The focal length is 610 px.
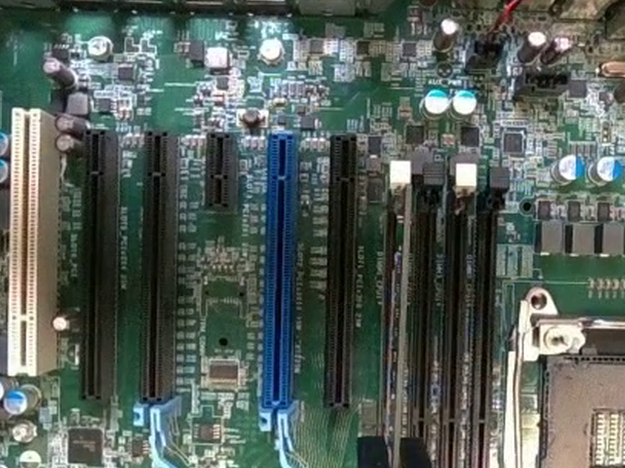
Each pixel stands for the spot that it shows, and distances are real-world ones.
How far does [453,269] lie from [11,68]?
16.6 cm

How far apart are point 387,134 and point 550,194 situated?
0.195ft

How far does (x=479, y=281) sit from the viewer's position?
0.200m

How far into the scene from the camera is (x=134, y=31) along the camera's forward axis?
216 millimetres

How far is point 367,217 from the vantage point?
20.7 cm

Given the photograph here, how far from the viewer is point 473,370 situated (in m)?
0.200

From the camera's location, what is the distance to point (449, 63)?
21.0 cm

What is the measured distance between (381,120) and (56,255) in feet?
0.393

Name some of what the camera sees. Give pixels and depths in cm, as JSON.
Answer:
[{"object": "processor socket", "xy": [616, 433], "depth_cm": 19.7}]

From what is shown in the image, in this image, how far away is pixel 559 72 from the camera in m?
0.198

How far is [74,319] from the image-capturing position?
0.204 metres

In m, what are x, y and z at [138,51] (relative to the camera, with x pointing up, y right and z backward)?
(0.062, -0.059, -0.216)

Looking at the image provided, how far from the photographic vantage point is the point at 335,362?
7.77 inches

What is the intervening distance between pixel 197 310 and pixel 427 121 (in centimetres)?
10.2

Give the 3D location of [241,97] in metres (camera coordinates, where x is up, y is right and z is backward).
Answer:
(0.047, -0.024, -0.213)
